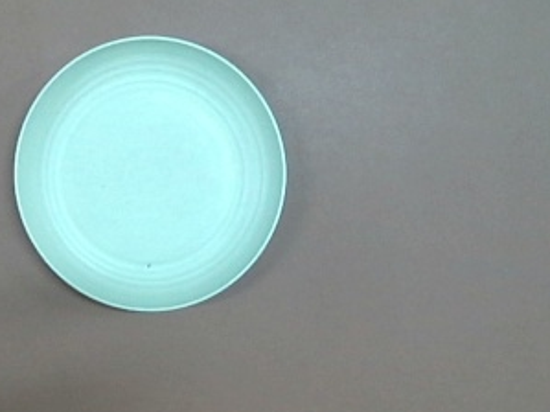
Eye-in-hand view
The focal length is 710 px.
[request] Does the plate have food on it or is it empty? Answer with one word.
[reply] Empty
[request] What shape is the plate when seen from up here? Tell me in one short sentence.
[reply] The plate is round.
[request] What's the depth to point <140, 304>, in m? Digits only.
[reply] 0.593
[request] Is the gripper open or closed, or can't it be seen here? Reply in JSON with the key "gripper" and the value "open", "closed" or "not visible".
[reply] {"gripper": "not visible"}
[request] Based on this photo, what's the distance between the green plate at <149, 171> and point <142, 389>, in m? Digits only.
[reply] 0.192
